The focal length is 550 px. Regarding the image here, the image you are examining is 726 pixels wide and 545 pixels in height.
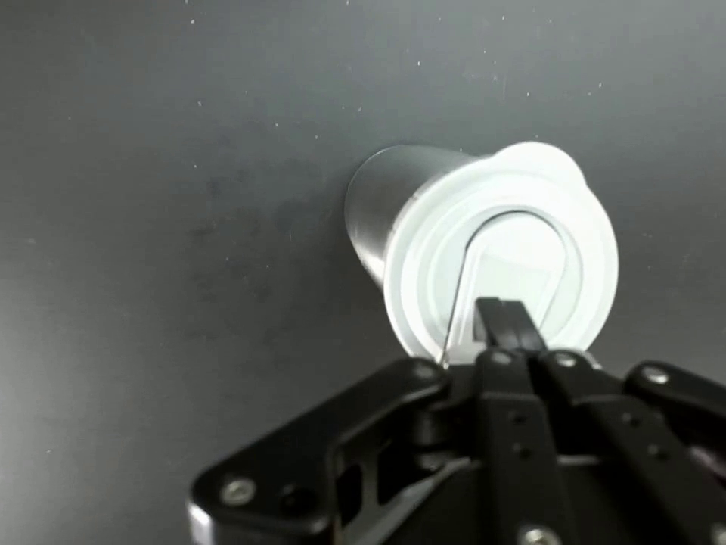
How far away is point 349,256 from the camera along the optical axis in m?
0.436

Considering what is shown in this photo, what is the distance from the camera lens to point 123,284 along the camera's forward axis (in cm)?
42.7

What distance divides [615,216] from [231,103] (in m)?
0.314

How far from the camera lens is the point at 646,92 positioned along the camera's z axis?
426 mm

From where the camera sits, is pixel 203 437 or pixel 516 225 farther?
pixel 203 437

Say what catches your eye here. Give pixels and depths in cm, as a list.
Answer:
- lid [532, 169]: 18.5 cm

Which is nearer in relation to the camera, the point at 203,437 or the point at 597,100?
the point at 597,100

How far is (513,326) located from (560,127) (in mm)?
329

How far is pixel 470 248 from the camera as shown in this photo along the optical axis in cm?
19.0

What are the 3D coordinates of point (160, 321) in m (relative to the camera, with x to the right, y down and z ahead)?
(-0.153, 0.037, 0.435)

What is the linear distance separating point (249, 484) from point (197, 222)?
0.356m

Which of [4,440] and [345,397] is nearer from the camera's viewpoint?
[345,397]

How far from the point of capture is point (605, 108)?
0.426m

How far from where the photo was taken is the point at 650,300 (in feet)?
1.528

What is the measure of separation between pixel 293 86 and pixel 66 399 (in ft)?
0.961

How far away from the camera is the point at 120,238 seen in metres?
0.420

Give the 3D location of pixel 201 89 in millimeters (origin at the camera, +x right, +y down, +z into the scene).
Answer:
(-113, -129, 402)

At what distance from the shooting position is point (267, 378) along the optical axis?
45.2 centimetres
